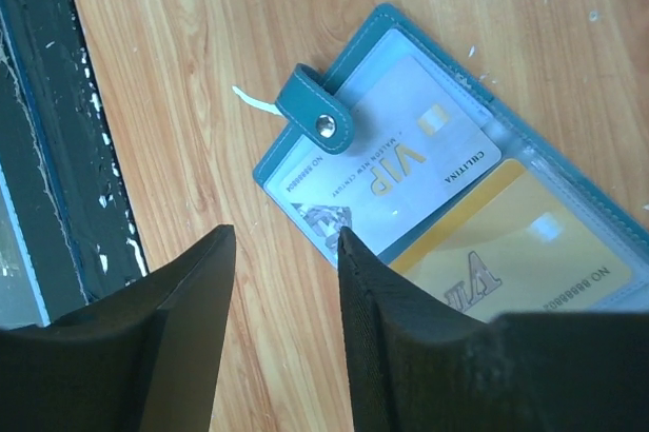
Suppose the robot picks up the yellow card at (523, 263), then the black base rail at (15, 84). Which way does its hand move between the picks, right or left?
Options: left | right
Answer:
left
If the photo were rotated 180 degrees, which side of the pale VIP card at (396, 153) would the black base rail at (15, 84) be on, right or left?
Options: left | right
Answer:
right
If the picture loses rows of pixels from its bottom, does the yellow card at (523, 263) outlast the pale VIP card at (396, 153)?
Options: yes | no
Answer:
no
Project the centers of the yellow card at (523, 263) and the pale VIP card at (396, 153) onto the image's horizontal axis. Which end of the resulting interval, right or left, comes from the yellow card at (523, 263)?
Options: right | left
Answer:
right
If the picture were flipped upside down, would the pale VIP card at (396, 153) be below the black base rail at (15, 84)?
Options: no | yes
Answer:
no
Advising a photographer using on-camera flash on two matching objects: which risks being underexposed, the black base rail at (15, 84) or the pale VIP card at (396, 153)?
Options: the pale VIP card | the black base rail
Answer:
the black base rail
